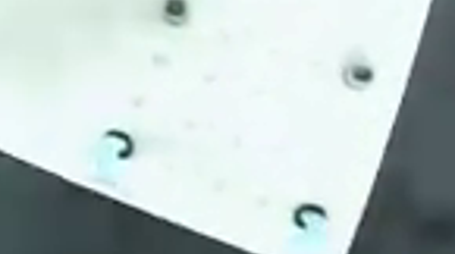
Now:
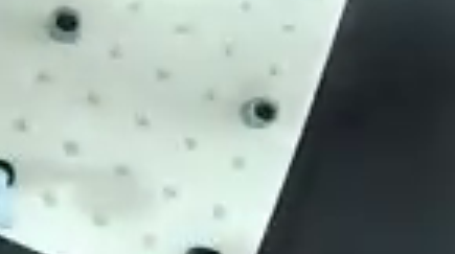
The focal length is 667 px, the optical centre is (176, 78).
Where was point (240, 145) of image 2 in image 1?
[341, 108]
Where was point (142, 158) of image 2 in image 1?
[251, 125]
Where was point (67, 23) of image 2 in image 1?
[177, 10]
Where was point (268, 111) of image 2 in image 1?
[366, 74]
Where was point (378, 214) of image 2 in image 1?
out of view
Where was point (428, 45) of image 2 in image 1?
out of view
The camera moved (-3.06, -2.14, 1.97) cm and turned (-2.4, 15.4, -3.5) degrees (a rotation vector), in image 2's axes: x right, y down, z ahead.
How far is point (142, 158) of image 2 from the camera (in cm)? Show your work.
Match in image 1: (251, 125)
Lens distortion: small
With the camera's turn undone = (251, 125) rotated by (2.4, -15.4, 3.5) degrees = (68, 96)
Disparity in x = 68 - 142 = -74 px
Pixels from centre = 68 - 176 = -108 px
Depth = (focal length × move right - pixels from centre × move ahead) / disparity = (667 × (-3.06) - (-108) × 1.97) / (-74) = (-2041.02 - (-212.76)) / (-74) = -1828.26 / (-74) = 24.7 cm
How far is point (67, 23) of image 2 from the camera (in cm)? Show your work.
Match in image 1: (177, 10)
Lens distortion: small
With the camera's turn undone = (177, 10) rotated by (2.4, -15.4, 3.5) degrees = (-2, -27)
Disparity in x = -2 - 67 = -69 px
Pixels from centre = -2 - 176 = -178 px
Depth = (focal length × move right - pixels from centre × move ahead) / disparity = (667 × (-3.06) - (-178) × 1.97) / (-69) = (-2041.02 - (-350.66)) / (-69) = -1690.36 / (-69) = 24.5 cm
